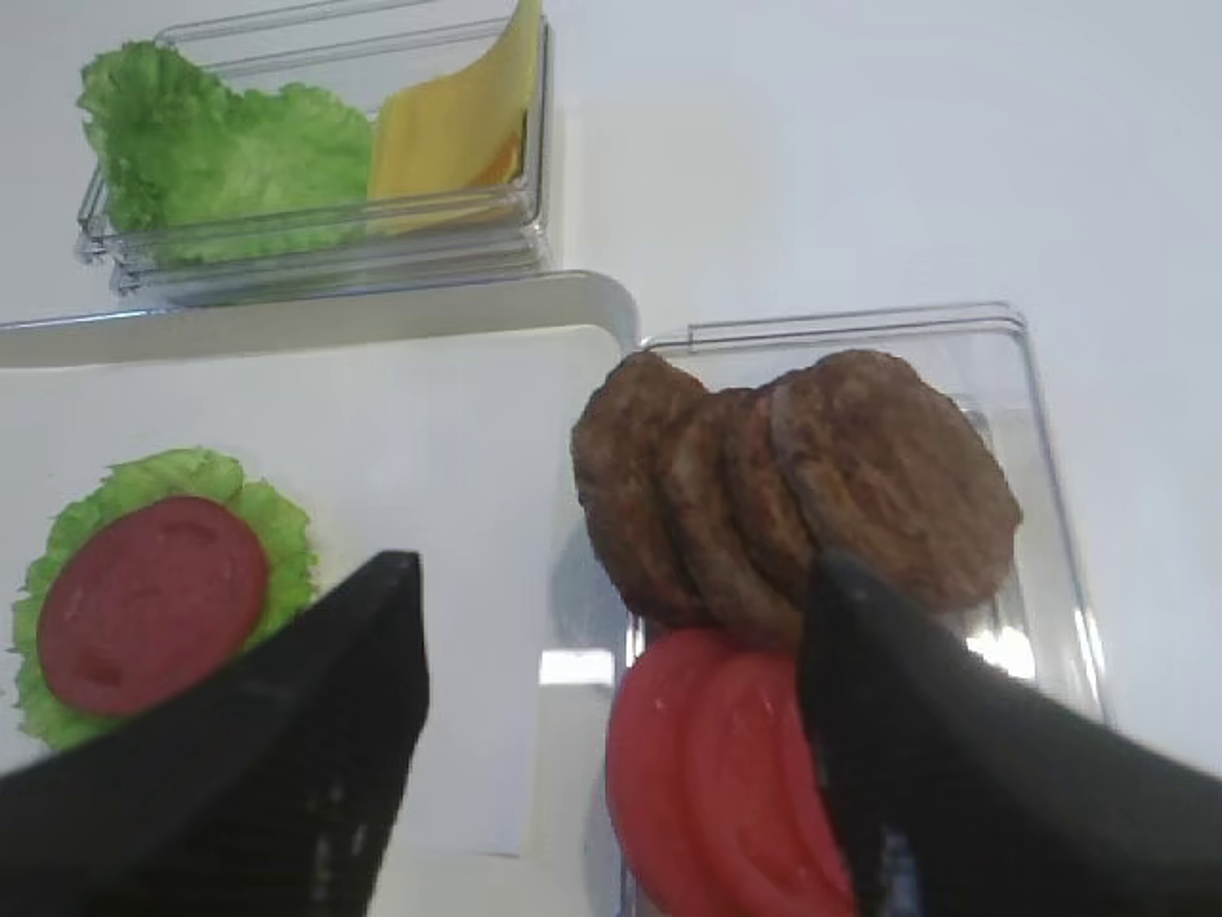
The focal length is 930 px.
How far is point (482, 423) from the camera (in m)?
0.391
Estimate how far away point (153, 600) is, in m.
0.337
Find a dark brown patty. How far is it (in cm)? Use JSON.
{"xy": [892, 476], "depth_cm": 29.5}
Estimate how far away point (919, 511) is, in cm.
29.2
